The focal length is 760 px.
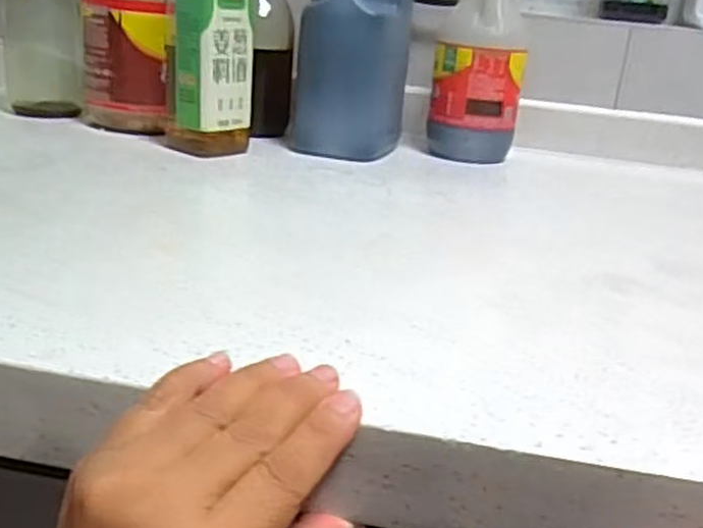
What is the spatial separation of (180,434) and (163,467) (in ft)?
0.05

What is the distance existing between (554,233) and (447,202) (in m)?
0.09

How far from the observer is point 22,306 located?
1.150 ft

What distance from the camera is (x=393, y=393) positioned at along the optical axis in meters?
0.30

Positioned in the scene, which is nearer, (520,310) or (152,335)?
(152,335)

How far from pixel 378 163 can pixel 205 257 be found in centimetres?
30.3

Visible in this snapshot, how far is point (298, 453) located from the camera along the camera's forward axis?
0.850ft

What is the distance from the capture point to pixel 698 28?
81.6cm

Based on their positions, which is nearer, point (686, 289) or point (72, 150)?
point (686, 289)

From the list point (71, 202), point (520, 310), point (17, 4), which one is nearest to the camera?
point (520, 310)

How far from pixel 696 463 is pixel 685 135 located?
608 millimetres

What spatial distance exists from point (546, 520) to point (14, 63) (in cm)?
70.3

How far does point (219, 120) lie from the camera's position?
0.66m

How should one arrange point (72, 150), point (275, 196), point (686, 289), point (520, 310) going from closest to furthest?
point (520, 310) < point (686, 289) < point (275, 196) < point (72, 150)

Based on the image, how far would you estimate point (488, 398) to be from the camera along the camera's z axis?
1.000 feet

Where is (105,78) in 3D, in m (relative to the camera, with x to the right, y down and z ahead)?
(-0.227, -0.170, 0.716)

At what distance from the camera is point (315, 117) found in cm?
69.0

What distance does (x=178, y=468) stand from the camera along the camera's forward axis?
0.811ft

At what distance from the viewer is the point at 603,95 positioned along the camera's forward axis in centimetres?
80.7

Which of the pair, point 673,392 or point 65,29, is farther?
point 65,29

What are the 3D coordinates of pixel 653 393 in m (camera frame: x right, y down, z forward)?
(0.129, 0.056, 0.321)

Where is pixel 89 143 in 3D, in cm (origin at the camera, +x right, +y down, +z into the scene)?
(-22.4, -10.3, 66.1)

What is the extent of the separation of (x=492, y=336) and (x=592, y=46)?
0.53 metres
